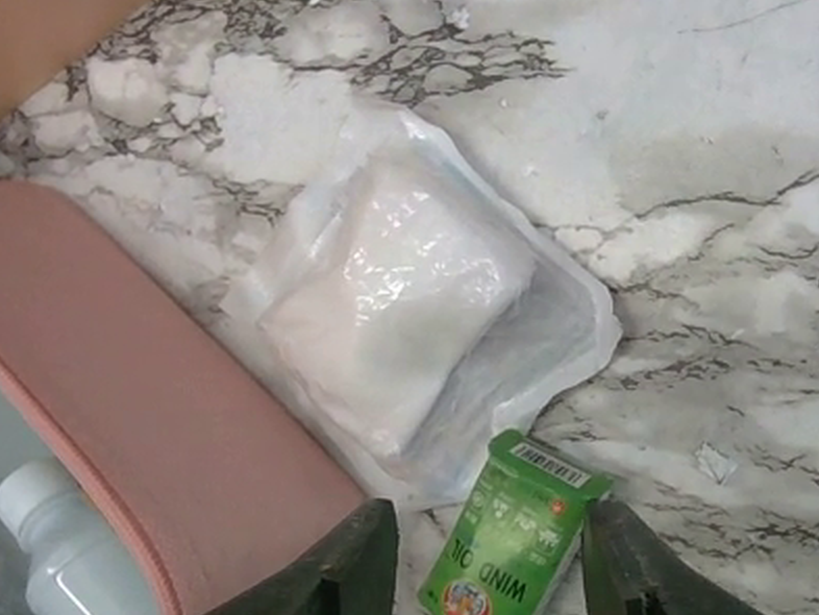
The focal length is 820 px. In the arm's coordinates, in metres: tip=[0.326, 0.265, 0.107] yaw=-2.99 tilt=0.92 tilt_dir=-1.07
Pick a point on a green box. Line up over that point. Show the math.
Green box: at (513, 568)
Spot straight below the gripper: (627, 466)
Offset right in the image ≈ -0.026 m
Offset up in the image ≈ -0.026 m
Image right, in the arm's axes = (cos(yaw), sin(yaw)) = (cos(-2.99), sin(-2.99)) = (-0.989, -0.151)
Image up, in the arm's axes = (-sin(yaw), cos(yaw)) = (0.151, -0.989)
Move = offset right × image right + offset up × image up = -0.026 × (-0.989, -0.151) + (-0.026) × (0.151, -0.989) = (0.022, 0.030) m
Target = tip + move = (0.326, 0.265) + (0.022, 0.030) = (0.348, 0.295) m
Length of the move = √(0.022² + 0.030²) = 0.037 m
Lined up before moving (within 0.02 m)? 0.037 ≥ 0.02, so no
